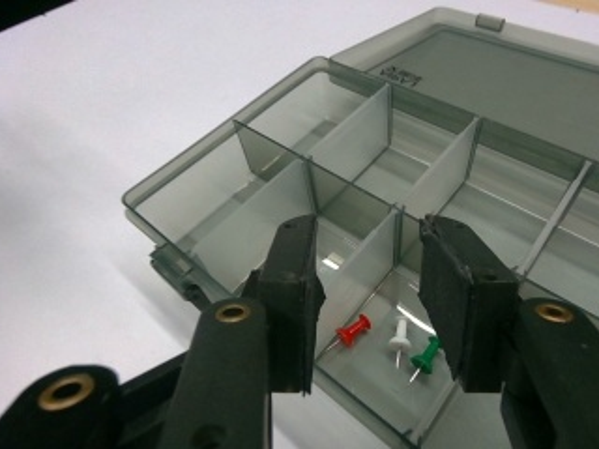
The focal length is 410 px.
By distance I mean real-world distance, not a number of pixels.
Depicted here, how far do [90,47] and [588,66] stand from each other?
0.379 meters

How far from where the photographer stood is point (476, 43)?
0.894ft

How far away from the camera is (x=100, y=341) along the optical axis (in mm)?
186

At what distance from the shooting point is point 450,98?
244 mm

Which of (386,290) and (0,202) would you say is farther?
(0,202)

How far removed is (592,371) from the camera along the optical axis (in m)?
0.048

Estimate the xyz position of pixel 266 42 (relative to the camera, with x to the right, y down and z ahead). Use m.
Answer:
(-0.025, -0.144, 0.324)

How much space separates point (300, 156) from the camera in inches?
6.94

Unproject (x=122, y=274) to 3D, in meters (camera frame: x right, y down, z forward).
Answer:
(-0.086, 0.024, 0.207)

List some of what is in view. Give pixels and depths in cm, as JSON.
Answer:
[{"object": "white pushpin", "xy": [399, 335], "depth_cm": 16.0}, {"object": "red pushpin", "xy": [352, 332], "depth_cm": 15.9}, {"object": "green pushpin", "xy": [425, 358], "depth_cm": 15.2}]

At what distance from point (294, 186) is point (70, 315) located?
120 mm

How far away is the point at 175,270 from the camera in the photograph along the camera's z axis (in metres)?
0.160

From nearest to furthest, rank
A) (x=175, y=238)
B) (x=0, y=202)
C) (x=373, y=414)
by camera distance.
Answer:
(x=373, y=414) < (x=175, y=238) < (x=0, y=202)

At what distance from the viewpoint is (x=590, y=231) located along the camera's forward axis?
175 mm

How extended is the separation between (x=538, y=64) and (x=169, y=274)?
25.6cm

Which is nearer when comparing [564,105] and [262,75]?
[564,105]

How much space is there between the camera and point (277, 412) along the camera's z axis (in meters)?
0.154

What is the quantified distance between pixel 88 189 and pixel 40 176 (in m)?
0.040
